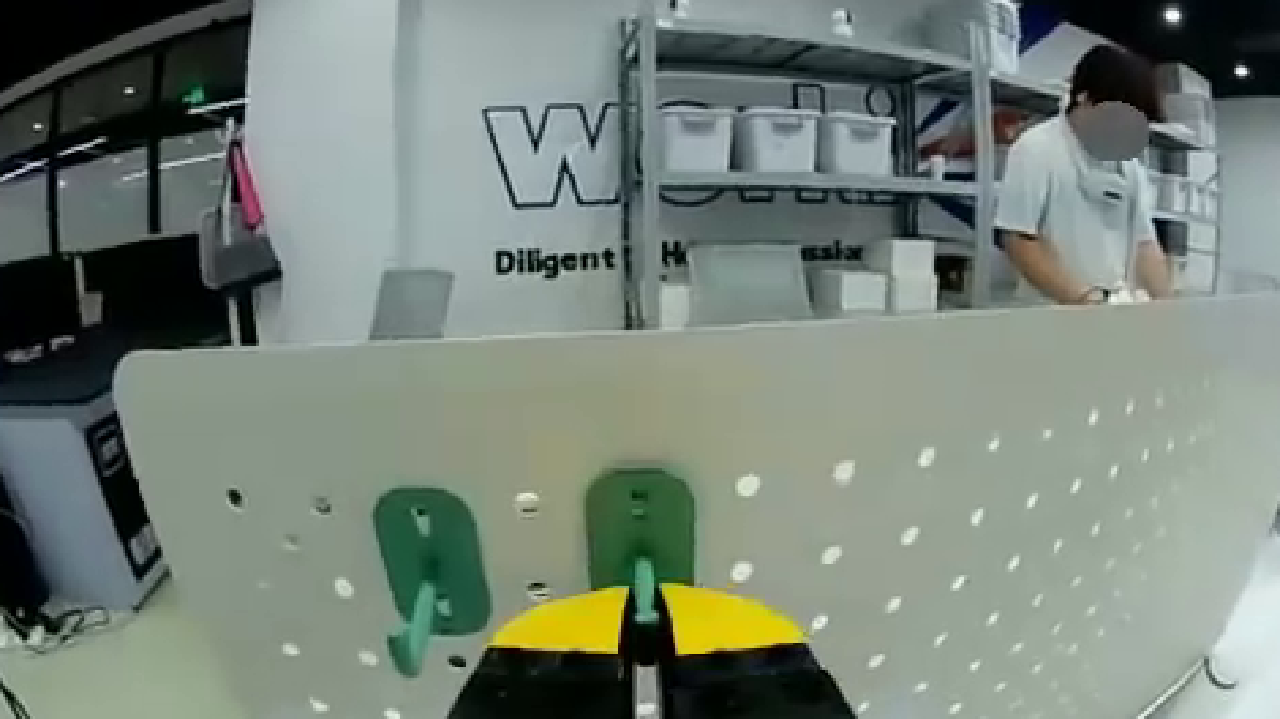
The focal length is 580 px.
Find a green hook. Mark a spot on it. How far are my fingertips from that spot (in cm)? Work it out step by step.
Where the fingertips would meet: pixel (621, 540), depth ≈ 12.4 cm
Green hook: pixel (641, 540), depth ≈ 12.8 cm
Forward = object depth − fingertip depth = 12.8 − 12.4 = 0.4 cm
Right of the fingertips ≈ 0.4 cm
Down from the fingertips ≈ 0.1 cm
Distance = √(forward² + right² + down²) = √(0.4² + 0.4² + 0.1²) = 0.6 cm
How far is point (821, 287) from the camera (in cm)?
236.4
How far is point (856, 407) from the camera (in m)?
0.132
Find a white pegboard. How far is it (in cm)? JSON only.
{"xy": [973, 469], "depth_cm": 14.2}
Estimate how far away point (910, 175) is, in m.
2.645
